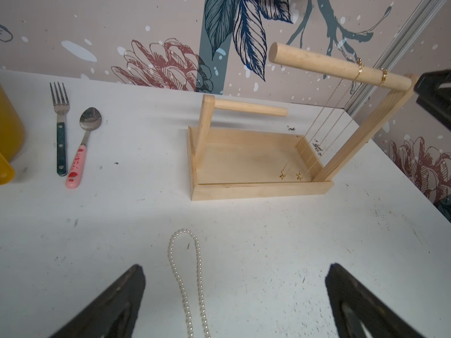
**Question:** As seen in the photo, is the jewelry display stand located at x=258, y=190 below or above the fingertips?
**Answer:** above

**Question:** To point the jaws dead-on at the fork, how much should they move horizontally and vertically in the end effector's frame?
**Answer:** 0.333 m left; 0.001 m up

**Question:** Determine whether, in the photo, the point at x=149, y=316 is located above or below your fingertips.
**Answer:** below

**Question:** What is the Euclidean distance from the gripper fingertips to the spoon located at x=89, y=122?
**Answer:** 0.410 m

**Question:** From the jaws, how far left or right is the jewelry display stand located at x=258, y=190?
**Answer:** 0.045 m right

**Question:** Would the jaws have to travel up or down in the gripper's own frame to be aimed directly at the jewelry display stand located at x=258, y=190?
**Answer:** down

